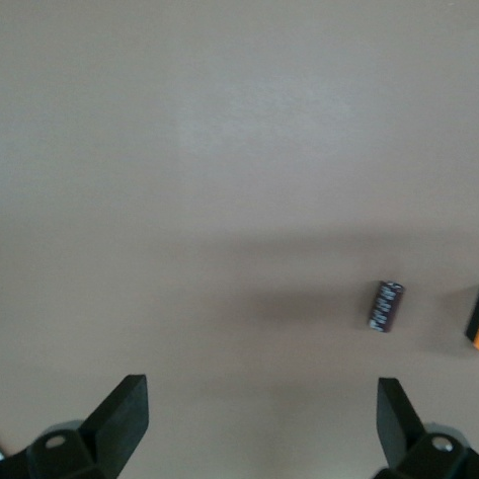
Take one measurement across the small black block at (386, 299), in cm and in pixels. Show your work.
True size ~ 6.4 cm
Endpoints: (376, 329), (393, 282)
Size in pixels = sqrt((393 - 376)**2 + (329 - 282)**2) = 50 px
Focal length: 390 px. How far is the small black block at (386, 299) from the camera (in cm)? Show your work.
Depth = focal length * true size / size in pixels = 390 * 6.4 / 50 = 49.9 cm
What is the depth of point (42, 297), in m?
0.518
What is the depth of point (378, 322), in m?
0.495
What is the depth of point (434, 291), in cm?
51.1
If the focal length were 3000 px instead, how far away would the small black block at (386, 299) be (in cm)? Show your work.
Depth = focal length * true size / size in pixels = 3000 * 6.4 / 50 = 384.0 cm
